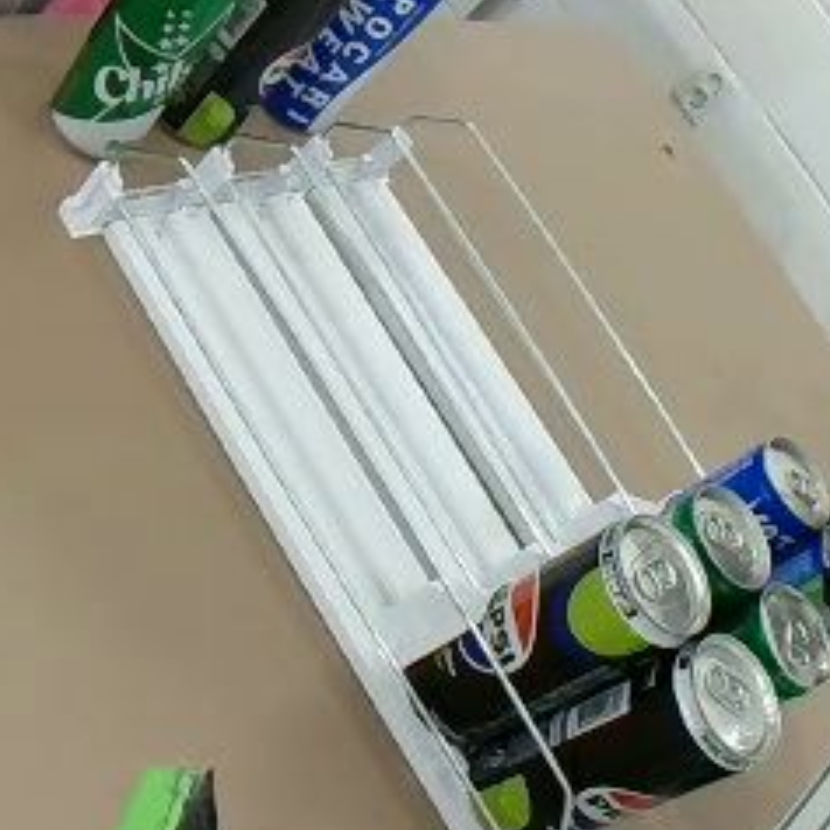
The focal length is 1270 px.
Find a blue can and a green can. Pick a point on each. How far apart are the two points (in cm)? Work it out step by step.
Blue can: at (772, 481), depth ≈ 59.2 cm
Green can: at (786, 632), depth ≈ 53.1 cm
Difference in the image plane ≈ 6.3 cm
Depth difference = 59.2 − 53.1 = 6.1 cm
Straight-line distance = √(difference in the image plane² + depth difference²) = √(6.3² + 6.1²) = 8.8 cm
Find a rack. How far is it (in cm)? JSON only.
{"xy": [390, 446], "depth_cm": 64.1}
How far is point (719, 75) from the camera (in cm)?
208.6
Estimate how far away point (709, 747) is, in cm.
46.1
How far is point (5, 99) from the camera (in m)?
0.604
